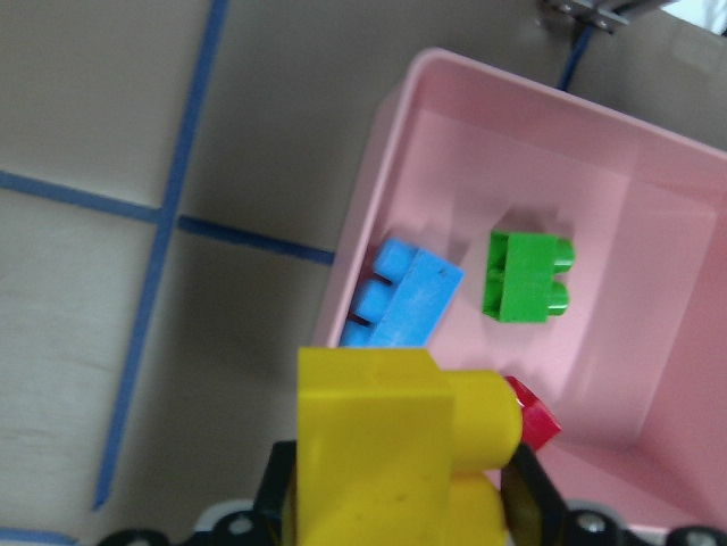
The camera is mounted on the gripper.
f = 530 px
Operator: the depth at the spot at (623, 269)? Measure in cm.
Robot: I'd estimate 42.3 centimeters.
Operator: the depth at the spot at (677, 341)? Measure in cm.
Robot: I'd estimate 44.2 centimeters.
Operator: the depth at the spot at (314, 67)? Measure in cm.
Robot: I'd estimate 35.0 centimeters.
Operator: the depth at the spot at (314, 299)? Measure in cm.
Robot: I'd estimate 37.8 centimeters.
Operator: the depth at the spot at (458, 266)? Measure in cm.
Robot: I'd estimate 39.3 centimeters.
